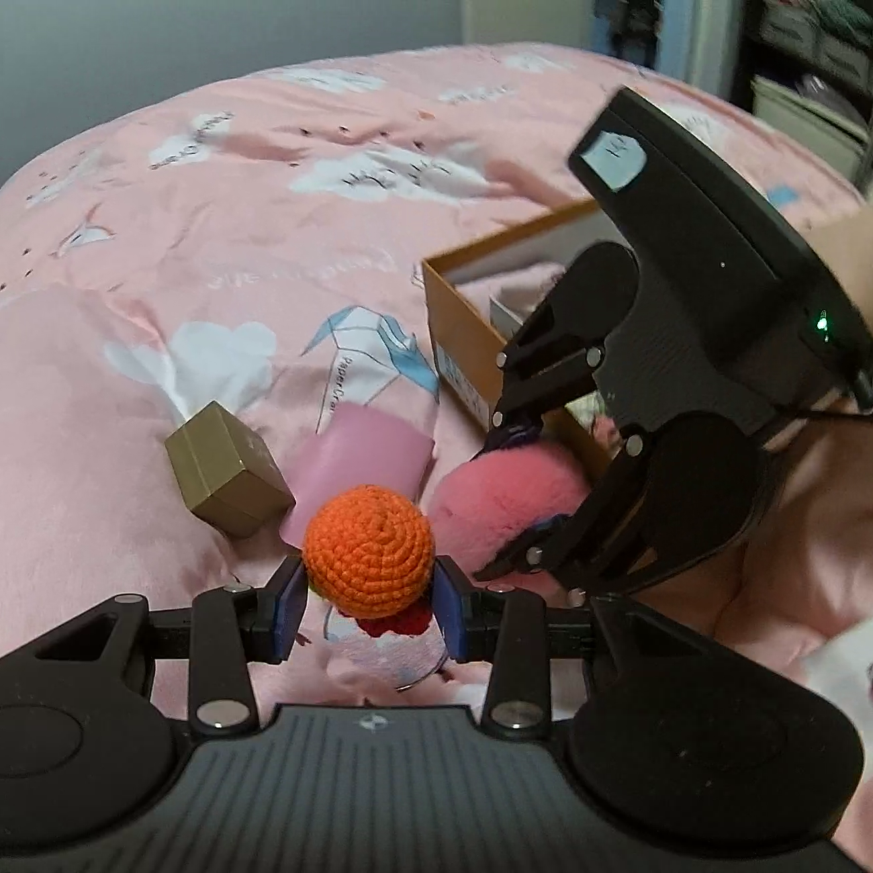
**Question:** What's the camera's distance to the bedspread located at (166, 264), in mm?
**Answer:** 467 mm

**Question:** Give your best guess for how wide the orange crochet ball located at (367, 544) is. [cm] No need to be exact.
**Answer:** 4 cm

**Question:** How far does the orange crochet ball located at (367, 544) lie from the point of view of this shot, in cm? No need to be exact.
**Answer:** 14 cm

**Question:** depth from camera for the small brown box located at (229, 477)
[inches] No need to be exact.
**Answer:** 11 in

